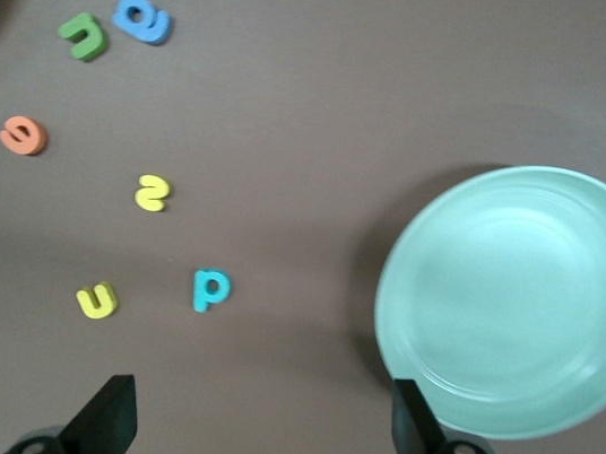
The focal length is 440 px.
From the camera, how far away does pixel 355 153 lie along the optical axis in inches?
12.08

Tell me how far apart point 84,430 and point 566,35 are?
0.348m

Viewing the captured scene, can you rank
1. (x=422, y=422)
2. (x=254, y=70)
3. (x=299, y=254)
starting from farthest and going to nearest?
(x=299, y=254), (x=254, y=70), (x=422, y=422)

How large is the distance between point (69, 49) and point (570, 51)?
0.339 metres

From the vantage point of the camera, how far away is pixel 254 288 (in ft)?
1.066

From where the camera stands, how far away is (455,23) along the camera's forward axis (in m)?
0.292

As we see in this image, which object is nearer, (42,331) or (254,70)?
(254,70)

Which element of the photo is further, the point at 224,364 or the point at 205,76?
the point at 224,364

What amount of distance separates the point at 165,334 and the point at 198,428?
3.28 inches

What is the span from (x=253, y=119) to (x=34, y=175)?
0.163 meters

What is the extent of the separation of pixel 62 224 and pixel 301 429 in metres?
0.241

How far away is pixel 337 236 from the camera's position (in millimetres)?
318

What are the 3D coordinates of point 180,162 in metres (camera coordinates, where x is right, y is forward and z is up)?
(-0.087, 0.308, 0.046)

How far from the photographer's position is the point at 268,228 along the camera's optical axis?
1.038 feet

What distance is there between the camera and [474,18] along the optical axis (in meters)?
0.291

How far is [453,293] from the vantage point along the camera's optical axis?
32.0cm

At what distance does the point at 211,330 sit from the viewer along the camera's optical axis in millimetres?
331

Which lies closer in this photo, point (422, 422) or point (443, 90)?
point (422, 422)

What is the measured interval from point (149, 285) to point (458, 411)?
250 millimetres

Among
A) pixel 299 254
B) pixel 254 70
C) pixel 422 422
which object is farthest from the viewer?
pixel 299 254

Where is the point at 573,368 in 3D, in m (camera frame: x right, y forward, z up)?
(0.204, 0.329, -0.107)

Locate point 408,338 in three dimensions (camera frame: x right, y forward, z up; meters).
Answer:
(0.078, 0.322, -0.082)

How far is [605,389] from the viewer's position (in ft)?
1.047
